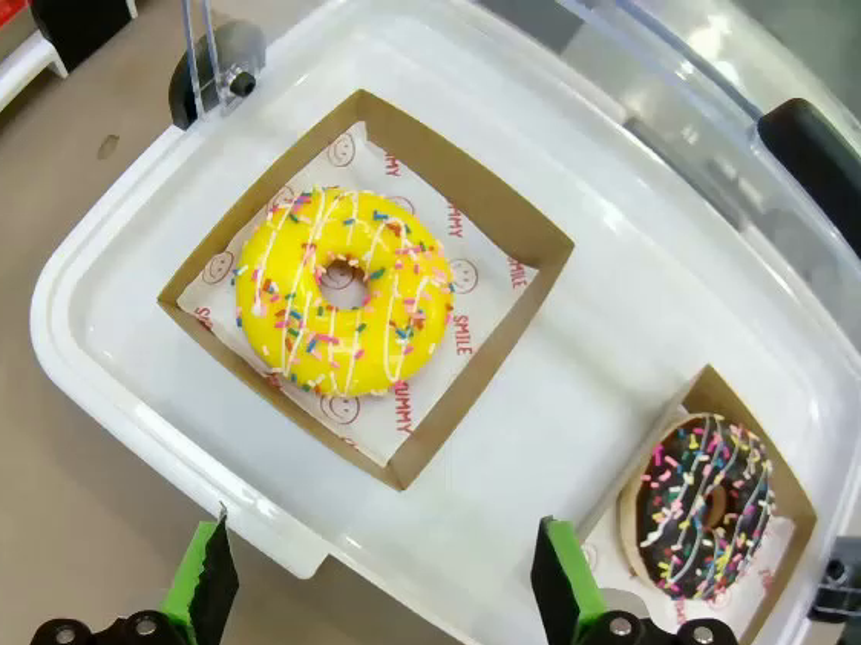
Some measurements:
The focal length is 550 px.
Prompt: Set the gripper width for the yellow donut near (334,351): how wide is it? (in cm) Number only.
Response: 8.9

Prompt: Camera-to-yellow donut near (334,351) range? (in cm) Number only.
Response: 21.8

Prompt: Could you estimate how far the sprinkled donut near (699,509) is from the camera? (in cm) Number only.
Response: 22.4

